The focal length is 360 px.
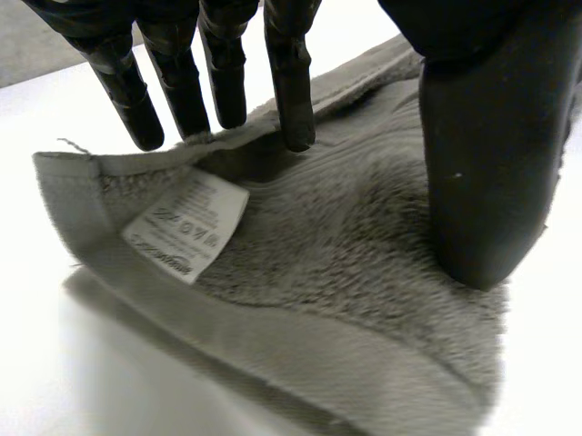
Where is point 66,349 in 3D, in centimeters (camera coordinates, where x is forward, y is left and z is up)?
(14.4, 9.2, -5.2)

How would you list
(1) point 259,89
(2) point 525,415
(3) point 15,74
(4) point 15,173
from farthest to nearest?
(3) point 15,74
(1) point 259,89
(4) point 15,173
(2) point 525,415

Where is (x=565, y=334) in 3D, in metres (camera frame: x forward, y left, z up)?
(0.130, -0.100, -0.042)

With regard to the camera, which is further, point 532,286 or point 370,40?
point 370,40

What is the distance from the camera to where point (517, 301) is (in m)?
0.141

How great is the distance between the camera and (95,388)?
0.131 m

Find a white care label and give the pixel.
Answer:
[187,222]

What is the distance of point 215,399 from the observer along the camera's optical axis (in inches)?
4.91

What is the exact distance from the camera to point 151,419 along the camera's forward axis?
12.1 cm

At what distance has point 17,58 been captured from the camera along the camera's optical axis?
1.593ft

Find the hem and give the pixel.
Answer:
(82, 195)

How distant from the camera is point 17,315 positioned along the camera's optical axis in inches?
6.29

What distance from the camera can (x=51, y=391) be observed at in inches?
5.20

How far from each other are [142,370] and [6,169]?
0.234 meters

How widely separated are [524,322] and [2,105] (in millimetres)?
540

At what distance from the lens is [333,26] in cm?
48.8

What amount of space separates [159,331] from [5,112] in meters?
0.397

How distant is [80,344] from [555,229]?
21.5 cm

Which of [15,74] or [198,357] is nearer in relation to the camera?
[198,357]
